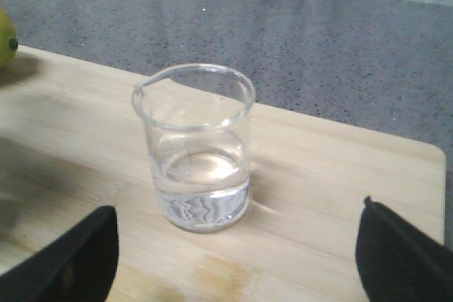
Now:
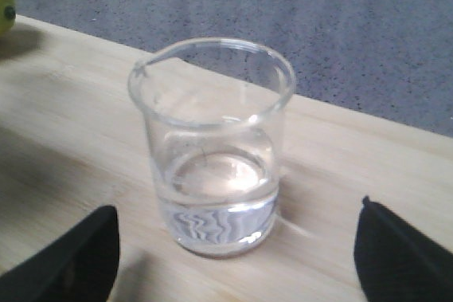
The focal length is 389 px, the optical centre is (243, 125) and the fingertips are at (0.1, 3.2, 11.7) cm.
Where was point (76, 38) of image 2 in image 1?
[70, 63]
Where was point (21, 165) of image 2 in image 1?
[37, 172]
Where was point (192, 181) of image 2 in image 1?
[182, 172]
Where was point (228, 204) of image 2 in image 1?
[211, 191]
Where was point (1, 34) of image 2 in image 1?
[6, 63]
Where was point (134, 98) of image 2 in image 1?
[137, 110]
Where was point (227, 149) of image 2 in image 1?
[207, 149]
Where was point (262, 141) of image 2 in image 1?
[234, 141]
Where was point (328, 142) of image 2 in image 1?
[290, 142]
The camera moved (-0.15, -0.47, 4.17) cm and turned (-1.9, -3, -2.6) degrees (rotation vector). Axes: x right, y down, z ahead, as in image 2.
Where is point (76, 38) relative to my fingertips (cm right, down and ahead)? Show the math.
In image 1: (70, 63)
Lens distortion: small
With the camera's turn undone = (70, 63) rotated by (1.9, 3, 2.6) degrees = (96, 44)
Shift in x = 96 - 76 = 20 px
Pixels from centre = 96 - 243 = -147 px
Depth = (focal length * move right - pixels from centre * move ahead) / shift = (389 * (-0.15) - (-147) * 4.17) / 20 = (-58.35 - (-612.99)) / 20 = 554.64 / 20 = 27.7 cm
Right of the camera ≈ -11.8 cm
Down from the camera ≈ -6.1 cm
Offset = (right, down, depth) - fingertips = (-11.8, -6.1, 27.7) - (0.1, 3.2, 11.7) = (-11.9, -9.3, 16.0) cm
Would closing now pinch that exact spot? no
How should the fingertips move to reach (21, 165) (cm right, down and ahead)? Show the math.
In image 1: (37, 172)
Lens distortion: small
With the camera's turn undone = (37, 172) rotated by (1.9, 3, 2.6) degrees = (61, 149)
Shift in x = 61 - 21 = 40 px
Pixels from centre = 61 - 243 = -182 px
Depth = (focal length * move right - pixels from centre * move ahead) / shift = (389 * (-0.15) - (-182) * 4.17) / 40 = (-58.35 - (-758.94)) / 40 = 700.59 / 40 = 17.5 cm
Right of the camera = (x - centre x) * depth / focal length = (21 - 243) * 17.5 / 389 = -10.0 cm
Down from the camera = (y - centre y) * depth / focal length = (165 - 125) * 17.5 / 389 = 1.8 cm
Offset = (right, down, depth) - fingertips = (-10.0, 1.8, 17.5) - (0.1, 3.2, 11.7) = (-10.1, -1.4, 5.8) cm
Would closing now pinch that exact spot? no
